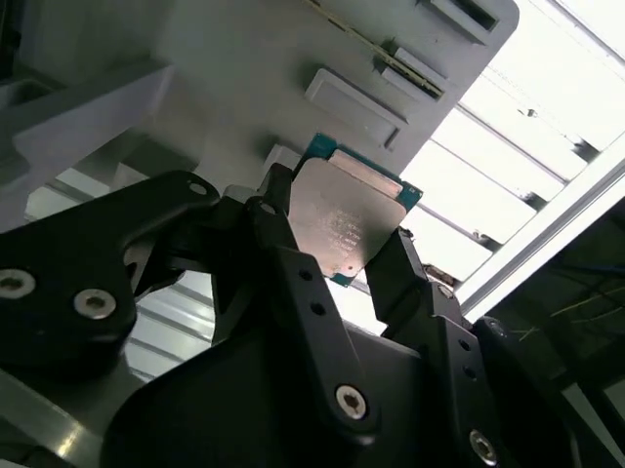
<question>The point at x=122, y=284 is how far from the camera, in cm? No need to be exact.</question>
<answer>7</answer>
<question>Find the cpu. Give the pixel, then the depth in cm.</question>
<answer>x=347, y=219, 14 centimeters</answer>
